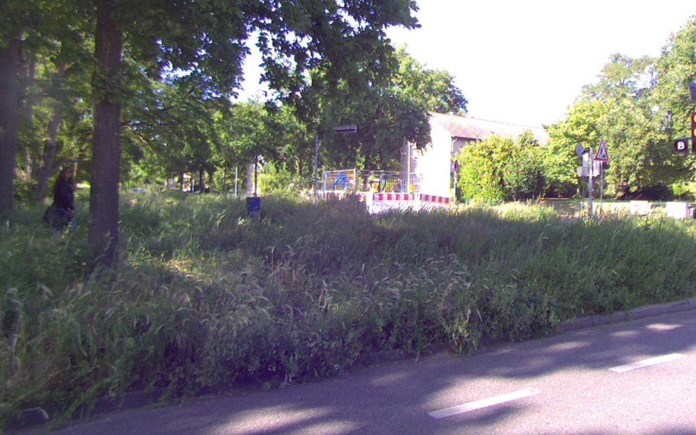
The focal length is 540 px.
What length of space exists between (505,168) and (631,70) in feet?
59.6

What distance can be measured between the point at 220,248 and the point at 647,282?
6166 millimetres

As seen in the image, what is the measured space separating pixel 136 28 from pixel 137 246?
9.92ft

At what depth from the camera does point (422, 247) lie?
730 cm

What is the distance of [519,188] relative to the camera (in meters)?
44.8

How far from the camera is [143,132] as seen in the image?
3290 cm

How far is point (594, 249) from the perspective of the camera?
755cm

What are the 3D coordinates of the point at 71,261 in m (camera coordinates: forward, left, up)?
(5.63, 2.73, -0.41)

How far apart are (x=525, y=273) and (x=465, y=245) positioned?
1.88 meters

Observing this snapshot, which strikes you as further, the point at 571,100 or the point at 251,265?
the point at 571,100

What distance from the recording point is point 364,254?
7.77 metres

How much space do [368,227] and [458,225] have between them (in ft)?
4.84

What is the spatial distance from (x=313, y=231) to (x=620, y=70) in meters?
52.0

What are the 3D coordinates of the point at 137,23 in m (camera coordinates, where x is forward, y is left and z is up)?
(5.30, 2.04, 1.82)

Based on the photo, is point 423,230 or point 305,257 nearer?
point 305,257

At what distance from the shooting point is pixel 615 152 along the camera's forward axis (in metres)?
32.3

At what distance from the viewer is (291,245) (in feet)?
22.2

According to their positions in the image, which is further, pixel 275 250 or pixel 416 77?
pixel 416 77

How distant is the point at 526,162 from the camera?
1757 inches

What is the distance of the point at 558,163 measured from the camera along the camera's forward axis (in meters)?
47.1

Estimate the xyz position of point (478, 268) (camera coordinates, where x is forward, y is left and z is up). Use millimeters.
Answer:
(6962, -1717, -637)

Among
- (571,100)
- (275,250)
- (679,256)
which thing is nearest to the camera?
(275,250)

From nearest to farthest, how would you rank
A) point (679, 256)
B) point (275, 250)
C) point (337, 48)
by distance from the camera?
point (337, 48) → point (275, 250) → point (679, 256)
